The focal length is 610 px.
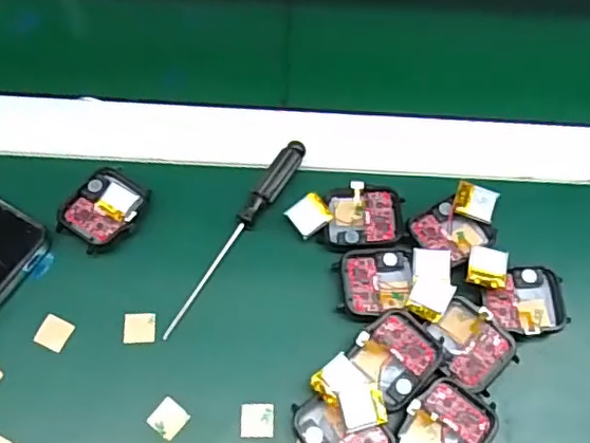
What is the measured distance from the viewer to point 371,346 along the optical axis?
0.31 m

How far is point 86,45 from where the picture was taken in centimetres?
82.1

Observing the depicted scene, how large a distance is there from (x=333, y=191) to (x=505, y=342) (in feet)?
0.40

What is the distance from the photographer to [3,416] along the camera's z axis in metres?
0.29

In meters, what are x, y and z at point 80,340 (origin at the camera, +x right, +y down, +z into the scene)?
(-0.109, 0.061, 0.311)

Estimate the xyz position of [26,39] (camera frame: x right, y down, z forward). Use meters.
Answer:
(-0.337, -0.228, 0.764)

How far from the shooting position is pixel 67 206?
13.06 inches

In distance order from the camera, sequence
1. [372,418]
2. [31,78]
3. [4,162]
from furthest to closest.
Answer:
1. [31,78]
2. [4,162]
3. [372,418]

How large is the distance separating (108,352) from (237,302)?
7.0cm

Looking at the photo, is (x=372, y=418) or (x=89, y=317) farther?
(x=89, y=317)

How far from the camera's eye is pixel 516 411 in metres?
0.31

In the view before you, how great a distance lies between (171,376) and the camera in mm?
306

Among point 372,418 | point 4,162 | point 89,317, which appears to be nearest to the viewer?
point 372,418

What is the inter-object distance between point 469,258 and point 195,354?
5.99 inches

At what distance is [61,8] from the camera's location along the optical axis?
782 millimetres

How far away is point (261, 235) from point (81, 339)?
10.8 cm

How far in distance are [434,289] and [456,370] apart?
4.2 centimetres

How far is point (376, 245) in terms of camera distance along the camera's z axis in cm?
33.2

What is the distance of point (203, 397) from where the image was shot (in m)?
0.30

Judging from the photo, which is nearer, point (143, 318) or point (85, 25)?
point (143, 318)

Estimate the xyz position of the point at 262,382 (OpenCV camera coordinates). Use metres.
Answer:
(-0.016, 0.081, 0.307)

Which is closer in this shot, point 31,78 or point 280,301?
point 280,301

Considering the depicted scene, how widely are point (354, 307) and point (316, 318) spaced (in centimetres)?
2.1
